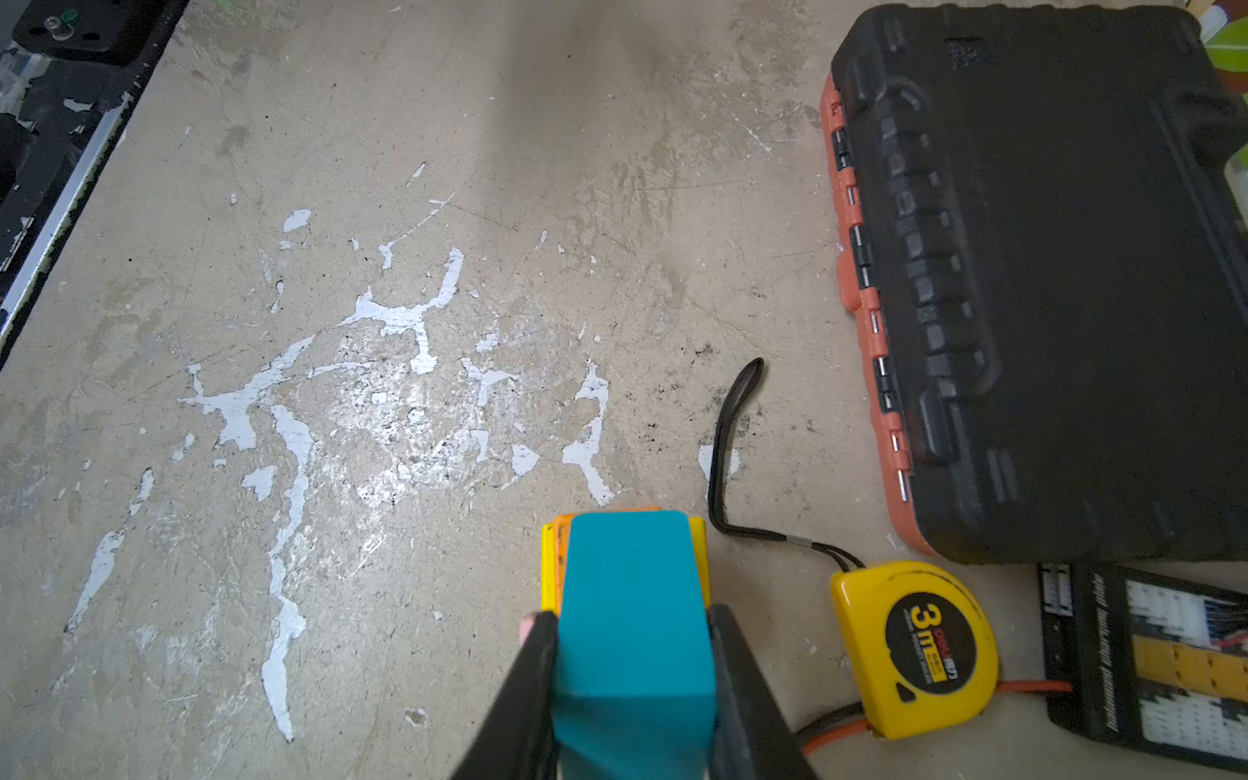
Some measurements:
When the yellow tape measure and the teal block are compared by camera distance, the farther is the yellow tape measure.
The width of the yellow tape measure is 5.7 centimeters.
